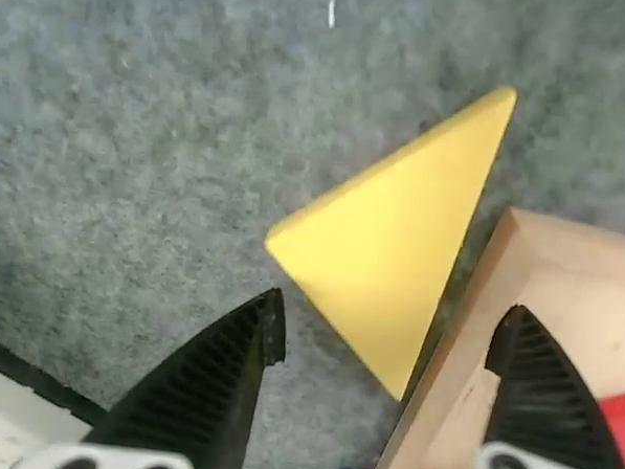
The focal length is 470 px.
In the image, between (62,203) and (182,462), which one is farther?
(62,203)

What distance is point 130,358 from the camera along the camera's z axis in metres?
0.17

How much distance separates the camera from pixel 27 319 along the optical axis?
0.16m

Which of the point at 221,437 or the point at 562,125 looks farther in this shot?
the point at 562,125

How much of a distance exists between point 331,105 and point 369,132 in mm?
12

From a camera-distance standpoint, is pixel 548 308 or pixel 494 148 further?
pixel 548 308

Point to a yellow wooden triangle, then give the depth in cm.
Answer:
(386, 252), 13.4 cm

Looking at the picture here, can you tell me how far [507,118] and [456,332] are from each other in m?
0.07

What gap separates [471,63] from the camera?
0.11 metres

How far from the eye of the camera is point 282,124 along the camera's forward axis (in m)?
0.12

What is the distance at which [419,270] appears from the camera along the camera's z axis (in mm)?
137

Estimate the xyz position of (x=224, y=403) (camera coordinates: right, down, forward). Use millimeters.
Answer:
(-17, 32, 92)

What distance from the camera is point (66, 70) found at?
117mm

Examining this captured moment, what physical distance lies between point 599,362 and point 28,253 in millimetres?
184

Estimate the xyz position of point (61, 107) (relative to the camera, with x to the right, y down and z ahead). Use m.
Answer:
(-0.065, -0.033, 0.123)

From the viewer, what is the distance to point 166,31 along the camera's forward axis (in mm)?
112

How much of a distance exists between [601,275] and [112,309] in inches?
5.79

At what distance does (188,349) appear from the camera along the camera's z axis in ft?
0.34
